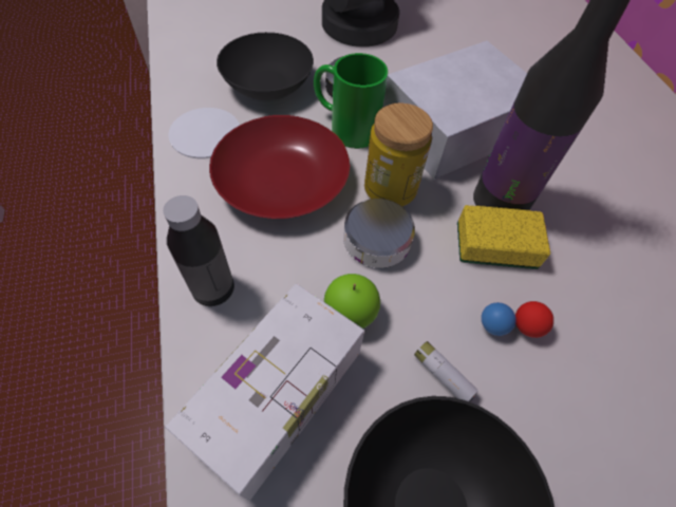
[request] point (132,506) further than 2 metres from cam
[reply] no
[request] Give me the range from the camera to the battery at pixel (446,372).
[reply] 0.458 metres
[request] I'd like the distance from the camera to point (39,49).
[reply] 2.146 metres
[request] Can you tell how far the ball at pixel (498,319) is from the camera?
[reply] 0.477 metres
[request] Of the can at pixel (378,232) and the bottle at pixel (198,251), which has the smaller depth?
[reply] the bottle
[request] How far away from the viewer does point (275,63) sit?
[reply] 0.735 metres
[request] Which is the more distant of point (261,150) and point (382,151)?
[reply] point (261,150)
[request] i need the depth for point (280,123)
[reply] 0.635 metres
